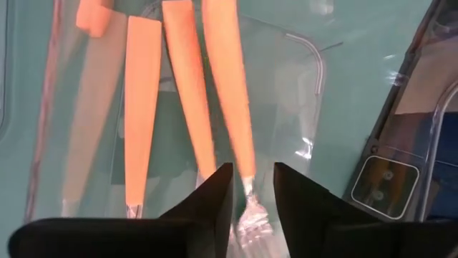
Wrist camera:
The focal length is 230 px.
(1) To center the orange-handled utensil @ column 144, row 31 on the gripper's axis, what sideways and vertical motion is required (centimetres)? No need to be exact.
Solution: left by 6 centimetres, up by 6 centimetres
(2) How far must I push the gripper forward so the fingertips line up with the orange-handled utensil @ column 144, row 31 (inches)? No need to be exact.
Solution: 2 inches
